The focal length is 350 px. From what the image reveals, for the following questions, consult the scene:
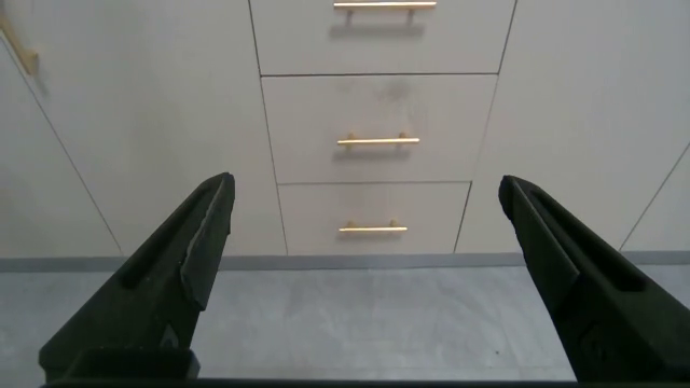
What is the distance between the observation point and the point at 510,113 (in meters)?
0.616

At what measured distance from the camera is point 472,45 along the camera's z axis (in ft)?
1.775

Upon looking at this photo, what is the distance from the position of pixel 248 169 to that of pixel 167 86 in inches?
7.93

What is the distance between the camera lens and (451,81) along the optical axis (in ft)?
1.894

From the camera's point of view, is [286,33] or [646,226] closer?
[286,33]

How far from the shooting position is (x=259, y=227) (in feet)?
2.637

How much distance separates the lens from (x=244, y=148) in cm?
66.4

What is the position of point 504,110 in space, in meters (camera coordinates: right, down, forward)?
(0.280, -0.143, 0.611)

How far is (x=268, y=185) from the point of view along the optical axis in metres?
0.722

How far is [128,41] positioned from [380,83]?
39.5 cm

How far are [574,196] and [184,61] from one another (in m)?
0.792

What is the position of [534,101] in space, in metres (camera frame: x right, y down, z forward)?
(0.327, -0.156, 0.601)

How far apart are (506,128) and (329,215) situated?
0.389m

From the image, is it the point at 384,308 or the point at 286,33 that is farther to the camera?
the point at 384,308

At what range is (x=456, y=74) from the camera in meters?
0.571

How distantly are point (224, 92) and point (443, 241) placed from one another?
0.577 metres

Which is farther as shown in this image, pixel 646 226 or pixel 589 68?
pixel 646 226

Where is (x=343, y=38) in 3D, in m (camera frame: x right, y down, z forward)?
(0.001, -0.234, 0.533)

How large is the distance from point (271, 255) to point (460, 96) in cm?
57.3

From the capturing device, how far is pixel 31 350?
28.63 inches

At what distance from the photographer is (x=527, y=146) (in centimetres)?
65.8
